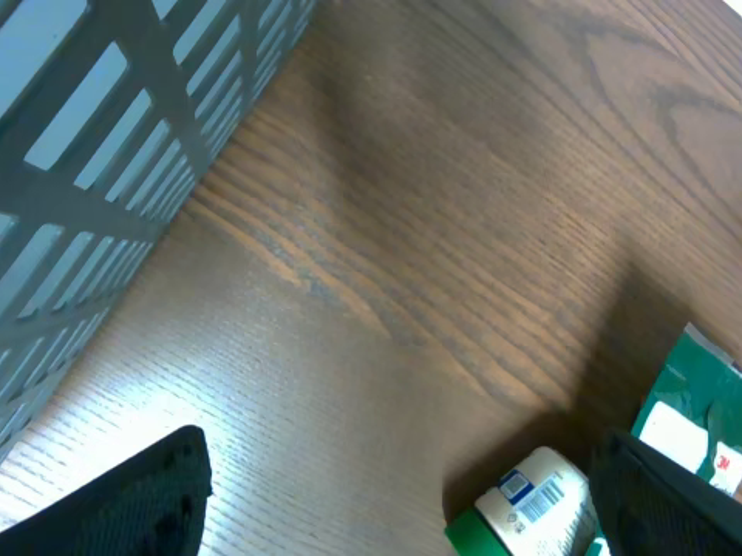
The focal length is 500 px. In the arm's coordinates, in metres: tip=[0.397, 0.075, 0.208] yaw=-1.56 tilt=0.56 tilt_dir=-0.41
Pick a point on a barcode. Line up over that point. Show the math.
Barcode: at (544, 496)
Where the gripper would land: (305, 350)
Error right in the image: about 0.129 m
Error up in the image: about -0.078 m
Image right, in the arm's axes = (cos(yaw), sin(yaw)) = (cos(-1.56), sin(-1.56)) = (0.011, -1.000)
Image up, in the arm's axes = (-sin(yaw), cos(yaw)) = (1.000, 0.011)
Move = error right * image right + error up * image up = 0.129 * (0.011, -1.000) + (-0.078) * (1.000, 0.011) = (-0.077, -0.130) m
Goal = tip + move = (0.397, 0.075) + (-0.077, -0.130) = (0.320, -0.055) m
Length of the move = sqrt((-0.077)^2 + (-0.130)^2) = 0.151 m
Lined up before moving (within 0.02 m)? 0.151 >= 0.02, so no
